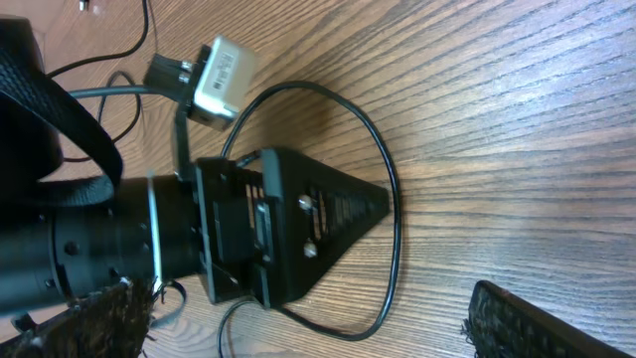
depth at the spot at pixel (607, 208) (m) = 0.159
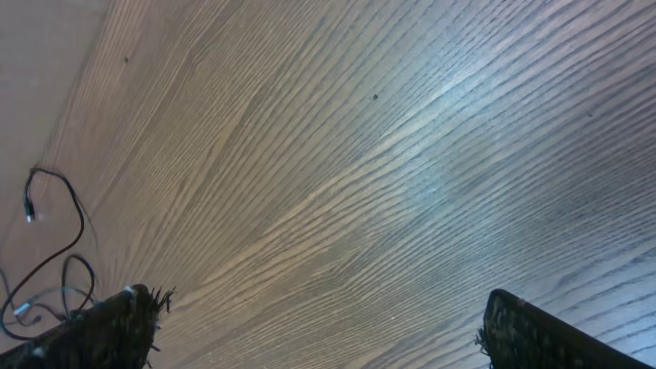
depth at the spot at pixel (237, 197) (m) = 0.386
